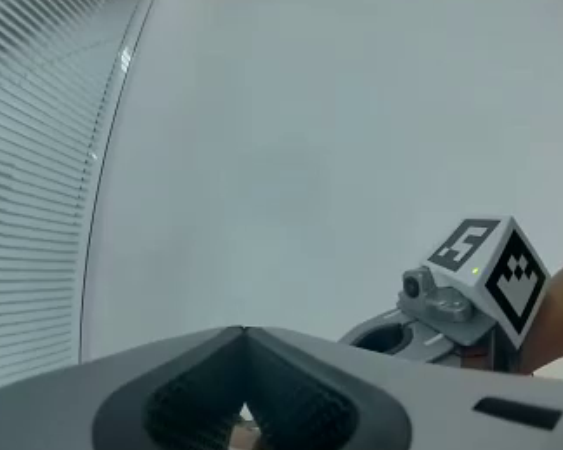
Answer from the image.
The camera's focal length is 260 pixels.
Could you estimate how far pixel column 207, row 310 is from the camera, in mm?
778 mm
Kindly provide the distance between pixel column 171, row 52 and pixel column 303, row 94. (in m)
0.535 m
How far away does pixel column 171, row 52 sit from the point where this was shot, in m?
0.816 m
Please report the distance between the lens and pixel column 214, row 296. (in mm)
790 mm
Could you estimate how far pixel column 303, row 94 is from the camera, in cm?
84.5 cm
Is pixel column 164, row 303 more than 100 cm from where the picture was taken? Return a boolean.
False
